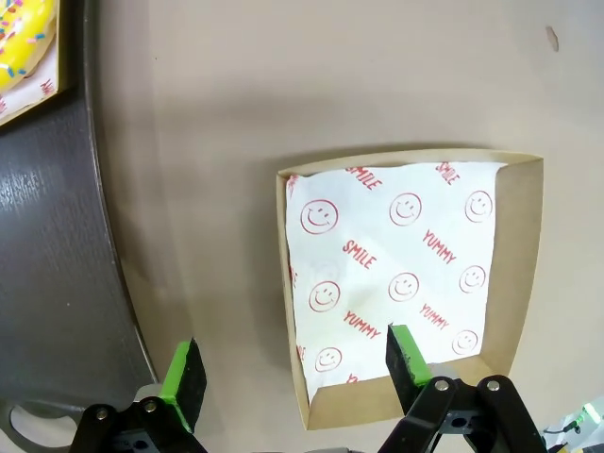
**Question:** Given point (260, 350) and point (362, 183), return the one farther from the camera. Answer in JSON.
**Answer:** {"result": "point (260, 350)"}

**Question:** Could you estimate how far point (424, 229) is from the camera in centimetres? Answer in JSON.
**Answer:** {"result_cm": 17.3}

**Question:** In three-dimensional space, how far apart are point (453, 245) and point (362, 183) in centimetres? Answer in JSON.
**Answer:** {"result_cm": 6.7}

**Question:** From this vantage point, how far off is point (389, 271) in centimetres? Answer in JSON.
**Answer:** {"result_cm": 17.8}

